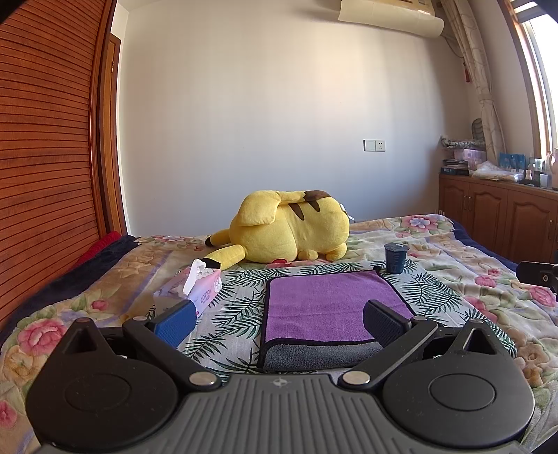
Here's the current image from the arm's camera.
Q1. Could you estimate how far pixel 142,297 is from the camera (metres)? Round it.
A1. 0.55

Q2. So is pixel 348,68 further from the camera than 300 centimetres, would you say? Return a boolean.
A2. false

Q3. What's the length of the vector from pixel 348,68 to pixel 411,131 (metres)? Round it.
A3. 0.64

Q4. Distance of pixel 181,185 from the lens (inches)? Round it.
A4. 67

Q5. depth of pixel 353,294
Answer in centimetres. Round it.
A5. 52

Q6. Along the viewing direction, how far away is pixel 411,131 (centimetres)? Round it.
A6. 162

